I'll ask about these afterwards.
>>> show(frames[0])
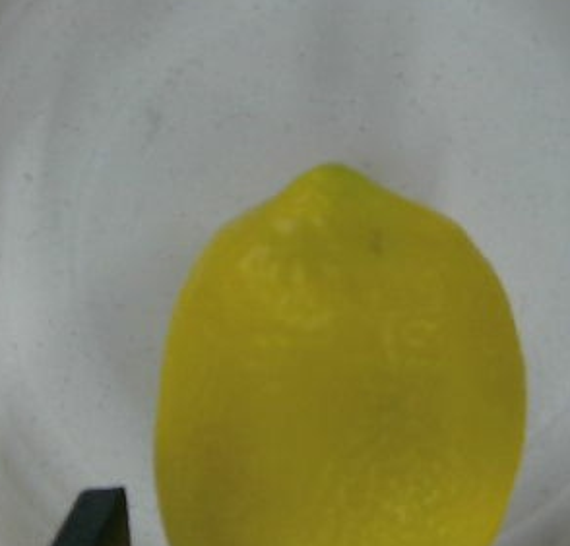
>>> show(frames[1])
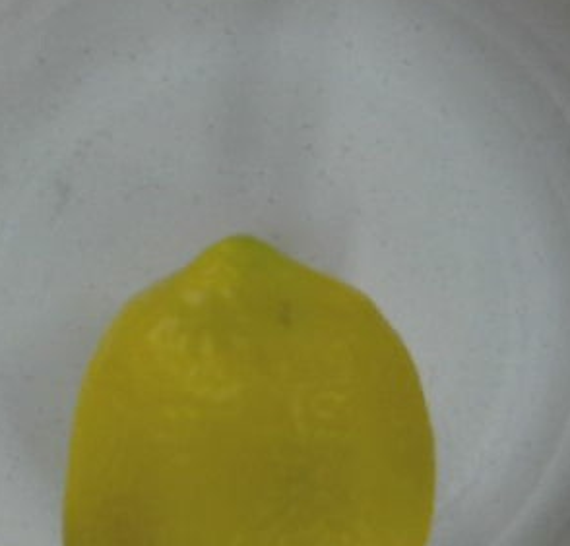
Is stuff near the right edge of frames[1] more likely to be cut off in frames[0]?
yes

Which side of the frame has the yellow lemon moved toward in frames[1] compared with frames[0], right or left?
left

